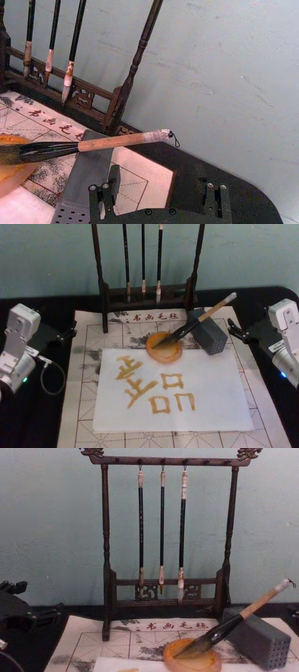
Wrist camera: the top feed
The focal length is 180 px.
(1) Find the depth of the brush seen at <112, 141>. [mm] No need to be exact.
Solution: ~221 mm.
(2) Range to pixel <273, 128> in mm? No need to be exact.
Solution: ~376 mm.
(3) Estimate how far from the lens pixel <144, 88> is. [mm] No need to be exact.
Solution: ~424 mm.
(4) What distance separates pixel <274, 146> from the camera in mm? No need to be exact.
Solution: ~389 mm.
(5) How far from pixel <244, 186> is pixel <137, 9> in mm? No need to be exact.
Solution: ~441 mm.
